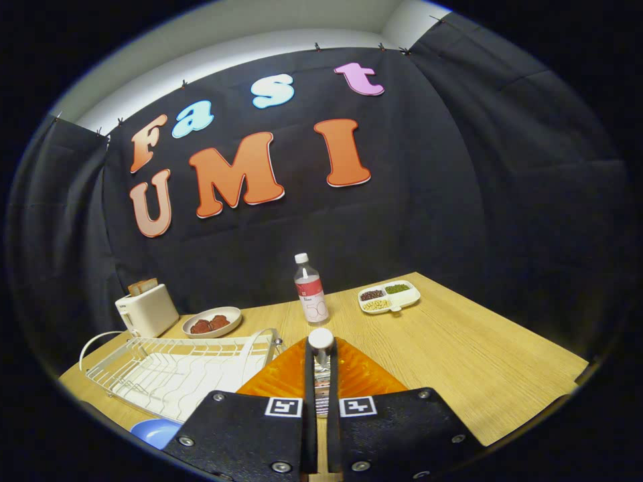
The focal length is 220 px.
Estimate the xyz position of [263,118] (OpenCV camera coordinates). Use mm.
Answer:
(-215, -531, 685)

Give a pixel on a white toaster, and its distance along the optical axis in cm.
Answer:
(146,309), 44.2 cm

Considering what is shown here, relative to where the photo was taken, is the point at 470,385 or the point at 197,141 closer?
the point at 470,385

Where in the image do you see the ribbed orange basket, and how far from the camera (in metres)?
[364,375], 0.088 metres

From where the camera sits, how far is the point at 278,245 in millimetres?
713

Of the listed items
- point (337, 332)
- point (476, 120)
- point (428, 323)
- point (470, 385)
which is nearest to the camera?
point (470, 385)

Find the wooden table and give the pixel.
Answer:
(474, 355)

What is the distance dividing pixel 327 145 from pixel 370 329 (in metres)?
0.654

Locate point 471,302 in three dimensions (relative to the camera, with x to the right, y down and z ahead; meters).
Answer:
(0.325, 0.147, 0.374)

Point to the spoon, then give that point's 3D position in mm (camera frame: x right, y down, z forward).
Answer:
(321, 339), at (0, 65, 115)

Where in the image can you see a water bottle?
(311,289)

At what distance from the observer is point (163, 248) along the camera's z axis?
2.359 ft

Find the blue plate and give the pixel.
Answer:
(155, 432)

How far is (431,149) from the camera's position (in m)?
0.686

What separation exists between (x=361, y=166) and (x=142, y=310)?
0.851 meters

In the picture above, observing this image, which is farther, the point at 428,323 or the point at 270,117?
the point at 270,117

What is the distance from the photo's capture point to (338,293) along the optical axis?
61.6cm

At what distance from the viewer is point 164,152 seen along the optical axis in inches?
27.09

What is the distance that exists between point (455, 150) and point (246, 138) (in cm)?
80.3

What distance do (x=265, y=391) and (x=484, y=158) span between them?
965mm

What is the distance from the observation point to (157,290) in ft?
1.742

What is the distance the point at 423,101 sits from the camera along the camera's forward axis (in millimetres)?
671

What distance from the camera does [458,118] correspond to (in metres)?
0.655
